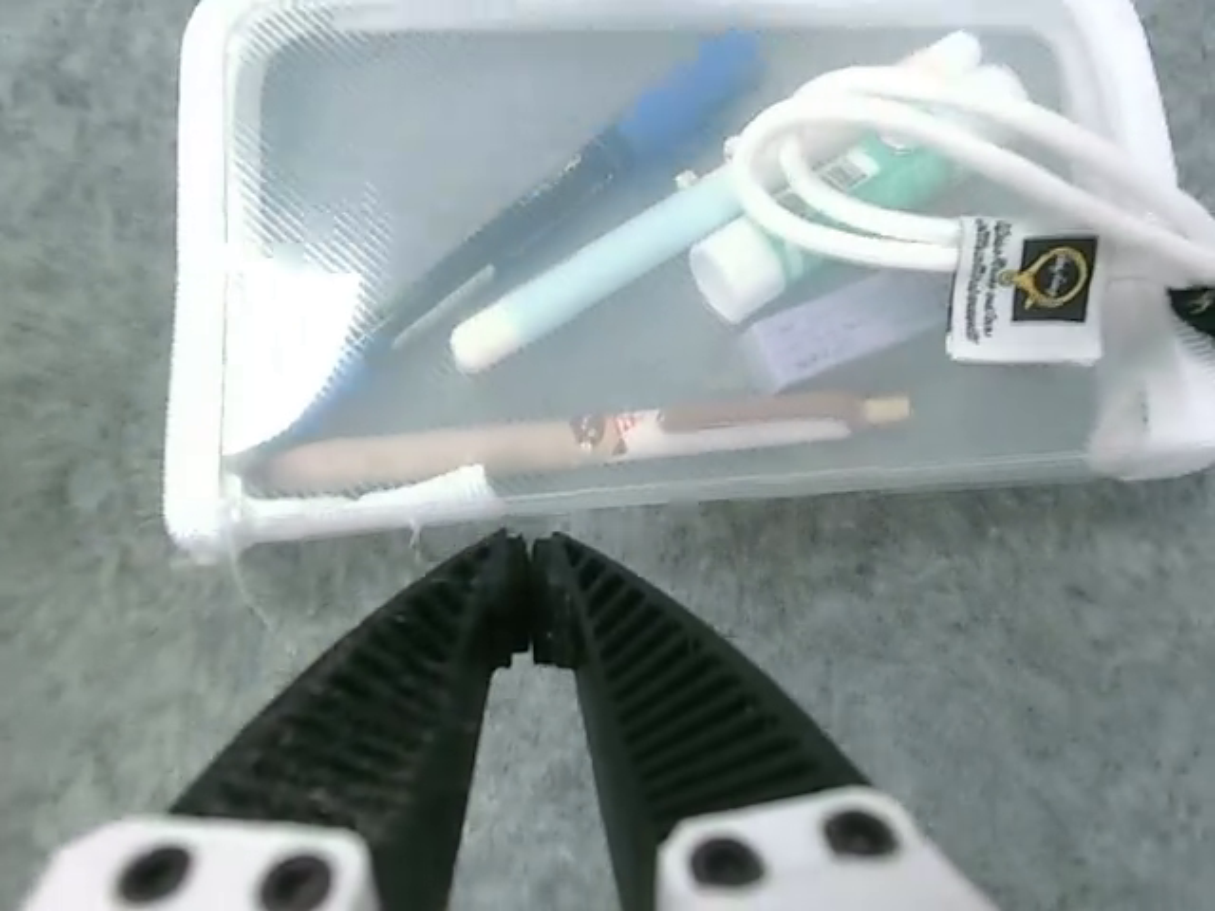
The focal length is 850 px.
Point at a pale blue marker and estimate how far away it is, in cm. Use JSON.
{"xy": [608, 257], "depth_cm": 20.1}
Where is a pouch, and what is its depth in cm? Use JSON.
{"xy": [344, 171], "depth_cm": 20.0}
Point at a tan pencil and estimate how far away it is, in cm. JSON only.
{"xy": [572, 443], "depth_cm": 19.4}
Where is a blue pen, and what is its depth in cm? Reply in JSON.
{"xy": [572, 181], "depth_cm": 20.3}
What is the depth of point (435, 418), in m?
0.192
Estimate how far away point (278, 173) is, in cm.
19.9
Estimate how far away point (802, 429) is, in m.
0.197
